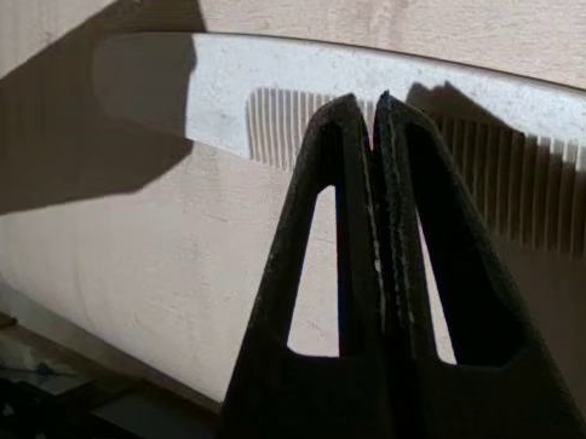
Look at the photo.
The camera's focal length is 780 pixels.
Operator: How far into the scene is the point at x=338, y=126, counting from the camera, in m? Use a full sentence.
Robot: The estimated depth of the point at x=338, y=126 from the camera is 0.117 metres.
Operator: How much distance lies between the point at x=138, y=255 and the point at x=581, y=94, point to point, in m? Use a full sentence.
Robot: distance from the point at x=138, y=255 to the point at x=581, y=94 is roughly 0.142 metres
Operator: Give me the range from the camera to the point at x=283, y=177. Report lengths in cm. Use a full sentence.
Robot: From where the picture was taken, the point at x=283, y=177 is about 16.5 centimetres away.
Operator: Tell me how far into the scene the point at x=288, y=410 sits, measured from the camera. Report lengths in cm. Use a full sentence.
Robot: The depth of the point at x=288, y=410 is 7.6 centimetres.
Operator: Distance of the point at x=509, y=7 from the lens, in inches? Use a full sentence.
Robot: In this image, the depth of the point at x=509, y=7 is roughly 4.6 inches.
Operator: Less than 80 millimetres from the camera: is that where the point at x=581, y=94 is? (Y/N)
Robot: N
